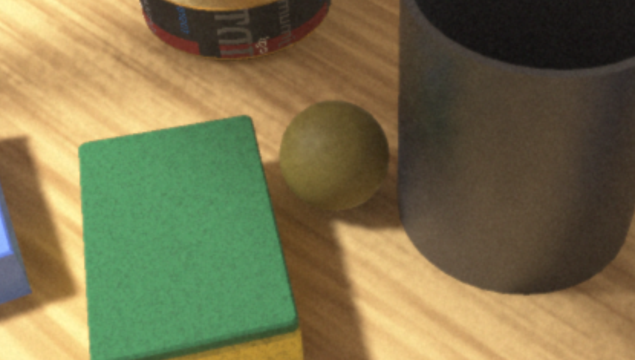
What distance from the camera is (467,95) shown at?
0.878 feet

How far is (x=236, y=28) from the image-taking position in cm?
39.7

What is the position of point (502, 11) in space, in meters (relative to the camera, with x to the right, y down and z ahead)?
(0.067, -0.061, 0.338)

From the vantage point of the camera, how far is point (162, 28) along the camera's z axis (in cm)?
41.2

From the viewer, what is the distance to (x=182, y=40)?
40.9cm

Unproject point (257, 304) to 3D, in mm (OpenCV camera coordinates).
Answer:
(-18, 38, 295)

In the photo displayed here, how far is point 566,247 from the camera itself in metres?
0.306

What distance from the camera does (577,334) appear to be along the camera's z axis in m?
0.311

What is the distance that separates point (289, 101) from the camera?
396 millimetres

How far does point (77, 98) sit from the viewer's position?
0.403 m

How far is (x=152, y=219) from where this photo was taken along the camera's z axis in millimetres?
321
